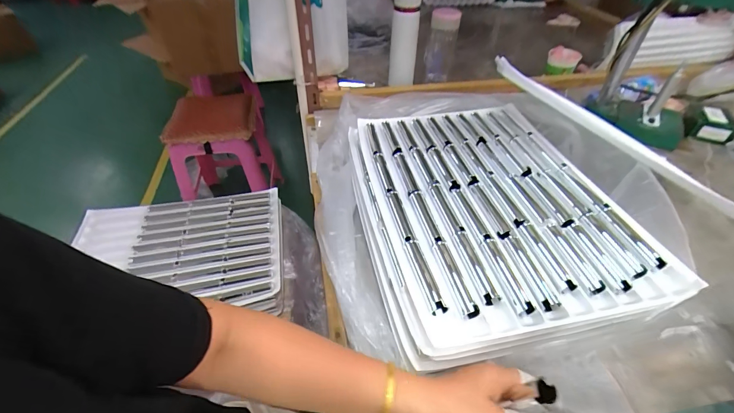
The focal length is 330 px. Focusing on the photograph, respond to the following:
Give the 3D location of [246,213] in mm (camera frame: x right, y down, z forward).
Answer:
(-278, 17, 774)

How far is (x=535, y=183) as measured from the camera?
49.9 centimetres

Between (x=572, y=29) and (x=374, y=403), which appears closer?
(x=374, y=403)

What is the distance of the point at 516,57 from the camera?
1149mm

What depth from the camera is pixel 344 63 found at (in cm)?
84.5

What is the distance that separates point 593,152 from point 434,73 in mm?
505

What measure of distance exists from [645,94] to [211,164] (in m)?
1.630

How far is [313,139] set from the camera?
806 mm

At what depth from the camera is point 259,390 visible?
0.321 meters

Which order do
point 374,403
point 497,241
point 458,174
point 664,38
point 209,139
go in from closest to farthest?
point 374,403 < point 497,241 < point 458,174 < point 664,38 < point 209,139

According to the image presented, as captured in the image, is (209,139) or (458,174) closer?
(458,174)

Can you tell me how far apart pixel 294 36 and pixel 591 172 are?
616mm

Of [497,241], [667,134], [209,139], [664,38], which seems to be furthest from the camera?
[209,139]

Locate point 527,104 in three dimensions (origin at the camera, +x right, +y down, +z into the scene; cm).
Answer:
(31.2, -19.9, 64.9)

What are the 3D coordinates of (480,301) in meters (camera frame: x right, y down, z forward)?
(0.122, 0.102, 0.360)

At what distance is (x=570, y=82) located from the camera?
94.0cm

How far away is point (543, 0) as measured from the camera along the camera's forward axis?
1.529 m

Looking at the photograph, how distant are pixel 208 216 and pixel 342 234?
0.444 meters

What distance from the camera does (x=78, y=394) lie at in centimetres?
19.5

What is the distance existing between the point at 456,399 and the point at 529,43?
1.188 meters

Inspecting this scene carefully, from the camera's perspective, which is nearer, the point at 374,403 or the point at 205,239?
the point at 374,403

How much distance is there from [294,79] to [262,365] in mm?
678

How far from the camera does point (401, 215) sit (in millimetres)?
449
